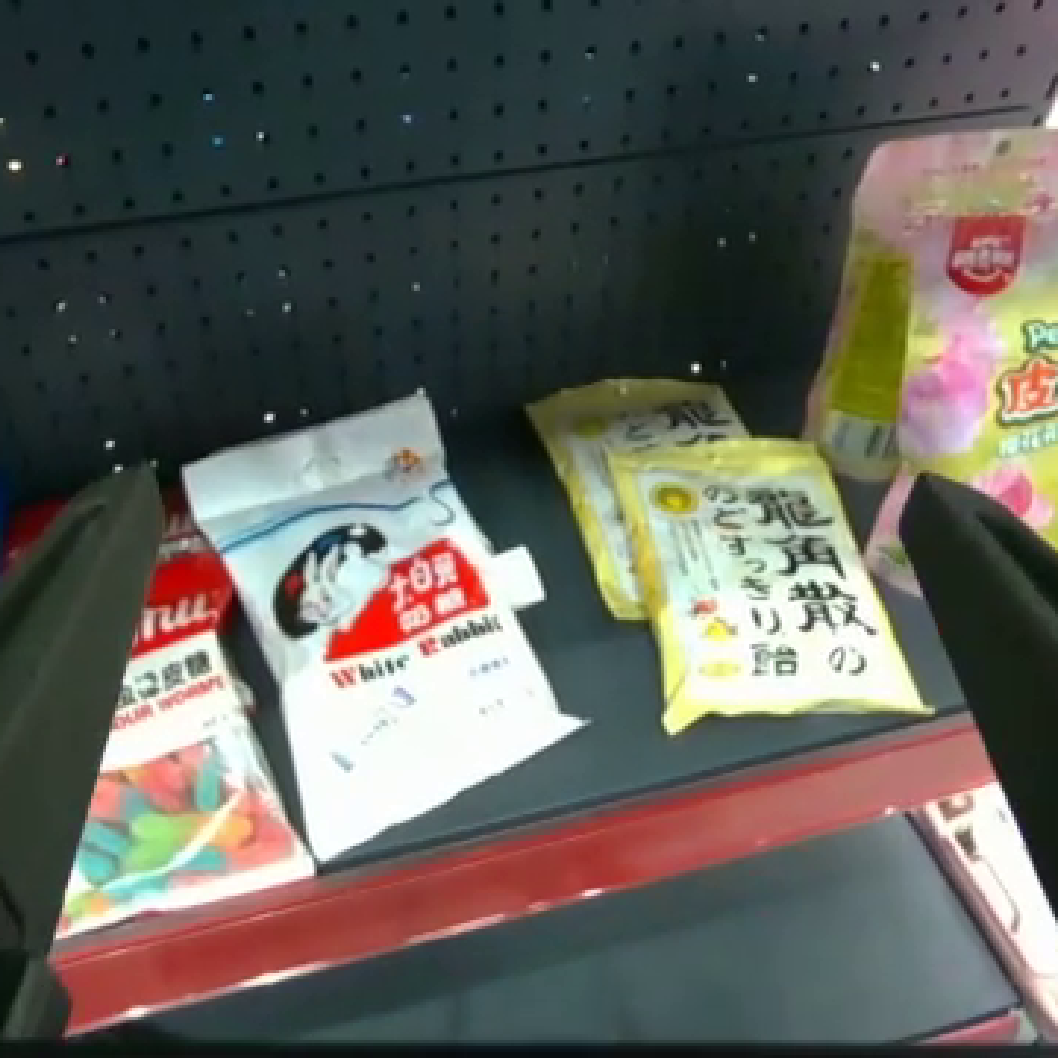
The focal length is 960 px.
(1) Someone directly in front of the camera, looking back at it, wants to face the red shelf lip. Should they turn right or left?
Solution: Right.
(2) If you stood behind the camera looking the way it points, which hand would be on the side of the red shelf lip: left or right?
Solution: Left.
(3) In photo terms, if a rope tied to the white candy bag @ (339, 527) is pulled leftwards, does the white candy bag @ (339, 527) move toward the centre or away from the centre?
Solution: Away from the centre.
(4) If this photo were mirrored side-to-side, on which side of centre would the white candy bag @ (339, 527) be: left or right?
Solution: Right.
